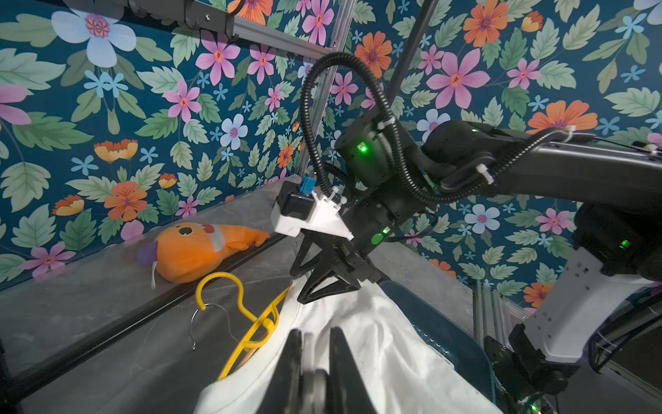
What distance separates the spot at pixel (347, 233) from the camera (cm)? Number only.
=> 25.7
Does the spot at pixel (199, 30) lie beyond 20 centimetres of the camera?
=> Yes
What's the spatial distance between the spot at pixel (201, 133) and the spot at pixel (574, 181) (cm)? Number only.
=> 60.4
Which would the camera see as farther away: the spot at pixel (156, 85) or the spot at pixel (574, 181)?
=> spot at pixel (156, 85)
